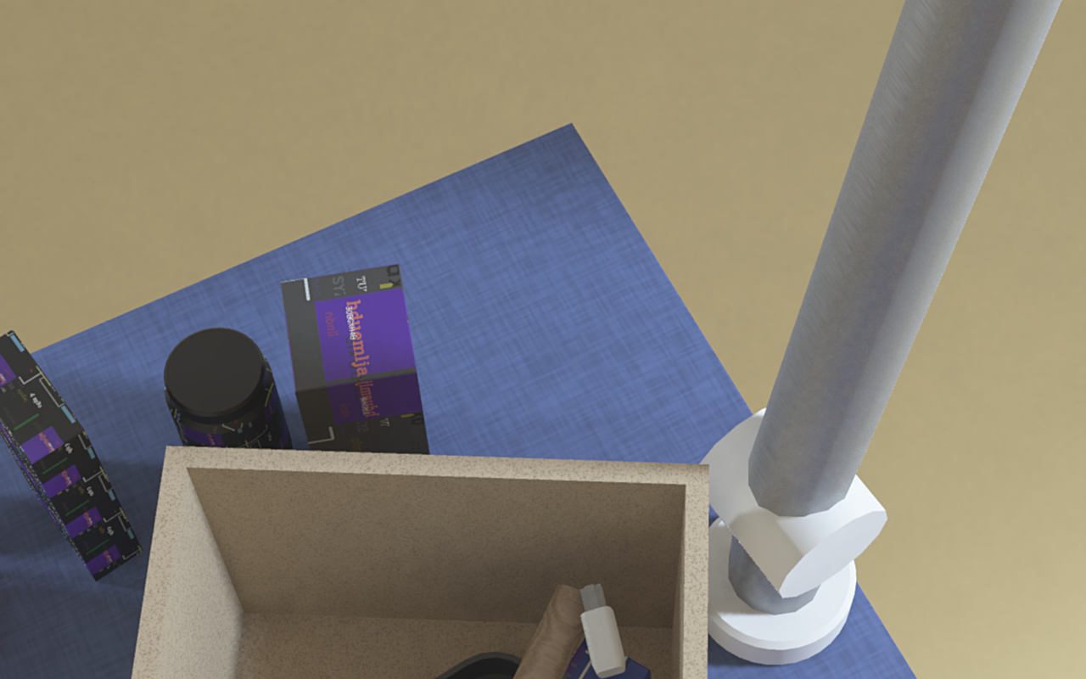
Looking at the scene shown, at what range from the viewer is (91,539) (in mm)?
1297

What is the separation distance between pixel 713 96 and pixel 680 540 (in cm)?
143.5

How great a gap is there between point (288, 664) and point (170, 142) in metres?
1.35

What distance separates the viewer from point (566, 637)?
1156mm

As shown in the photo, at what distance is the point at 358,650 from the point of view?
1314mm

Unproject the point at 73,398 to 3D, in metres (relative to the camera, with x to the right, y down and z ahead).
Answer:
(-0.320, 0.040, 1.409)

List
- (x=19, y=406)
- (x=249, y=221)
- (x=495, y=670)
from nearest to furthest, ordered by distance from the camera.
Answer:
(x=19, y=406) → (x=495, y=670) → (x=249, y=221)

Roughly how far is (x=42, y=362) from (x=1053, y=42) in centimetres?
157.5

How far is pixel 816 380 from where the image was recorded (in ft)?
3.46

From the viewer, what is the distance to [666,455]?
1.38m

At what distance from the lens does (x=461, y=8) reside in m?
2.63

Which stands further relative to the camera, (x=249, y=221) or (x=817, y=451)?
(x=249, y=221)

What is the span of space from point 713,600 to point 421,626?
0.19 meters

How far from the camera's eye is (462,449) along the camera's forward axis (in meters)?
1.38

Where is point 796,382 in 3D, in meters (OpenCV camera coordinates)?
(0.131, 0.022, 1.070)

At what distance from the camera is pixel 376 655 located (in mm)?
1312

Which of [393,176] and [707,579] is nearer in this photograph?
[707,579]
